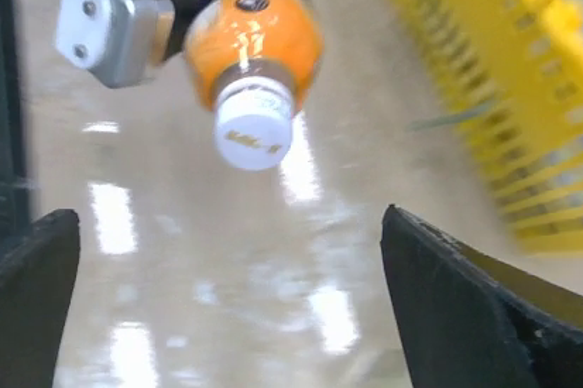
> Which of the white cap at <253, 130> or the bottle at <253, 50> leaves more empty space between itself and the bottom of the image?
the bottle
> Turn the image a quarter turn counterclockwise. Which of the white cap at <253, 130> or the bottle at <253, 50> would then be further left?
the bottle
